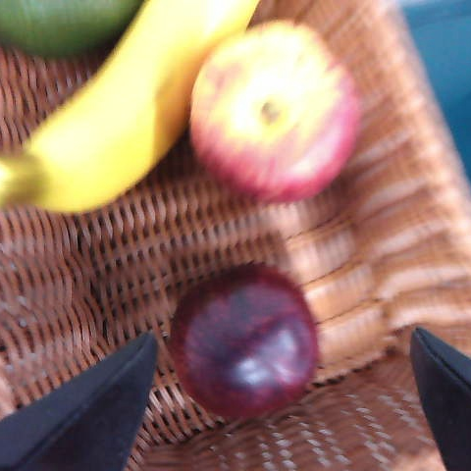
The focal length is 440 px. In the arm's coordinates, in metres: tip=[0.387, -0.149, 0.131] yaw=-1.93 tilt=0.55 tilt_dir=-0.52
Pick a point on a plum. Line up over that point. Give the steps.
Plum: at (244, 339)
Where the gripper would land: (279, 337)
Error right in the picture ≈ -0.013 m
Error up in the picture ≈ 0.000 m
Picture right, in the arm's axes = (cos(yaw), sin(yaw)) = (cos(-1.93), sin(-1.93)) = (-0.352, -0.936)
Picture up, in the arm's axes = (-sin(yaw), cos(yaw)) = (0.936, -0.352)
Move = error right × picture right + error up × picture up = -0.013 × (-0.352, -0.936) + 0.000 × (0.936, -0.352) = (0.005, 0.012) m
Goal = tip + move = (0.387, -0.149) + (0.005, 0.012) = (0.392, -0.137) m
Distance to move = √(0.005² + 0.012²) = 0.013 m
Lined up before moving (within 0.02 m)? 0.013 < 0.02, so yes
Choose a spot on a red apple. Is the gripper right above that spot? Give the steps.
Red apple: at (273, 109)
Where the gripper would land: (279, 337)
Error right in the picture ≈ -0.003 m
Error up in the picture ≈ 0.081 m
Picture right, in the arm's axes = (cos(yaw), sin(yaw)) = (cos(-1.93), sin(-1.93)) = (-0.352, -0.936)
Picture up, in the arm's axes = (-sin(yaw), cos(yaw)) = (0.936, -0.352)
Move = error right × picture right + error up × picture up = -0.003 × (-0.352, -0.936) + 0.081 × (0.936, -0.352) = (0.077, -0.026) m
Goal = tip + move = (0.387, -0.149) + (0.077, -0.026) = (0.464, -0.175) m
Distance to move = √(0.077² + (-0.026)²) = 0.081 m
Lined up (within 0.02 m)? 0.081 ≥ 0.02, so no
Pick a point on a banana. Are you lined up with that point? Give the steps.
Banana: at (112, 128)
Where the gripper would land: (279, 337)
Error right in the picture ≈ -0.062 m
Error up in the picture ≈ 0.078 m
Picture right, in the arm's axes = (cos(yaw), sin(yaw)) = (cos(-1.93), sin(-1.93)) = (-0.352, -0.936)
Picture up, in the arm's axes = (-sin(yaw), cos(yaw)) = (0.936, -0.352)
Move = error right × picture right + error up × picture up = -0.062 × (-0.352, -0.936) + 0.078 × (0.936, -0.352) = (0.095, 0.031) m
Goal = tip + move = (0.387, -0.149) + (0.095, 0.031) = (0.482, -0.118) m
Distance to move = √(0.095² + 0.031²) = 0.100 m
Lined up (within 0.02 m)? 0.100 ≥ 0.02, so no
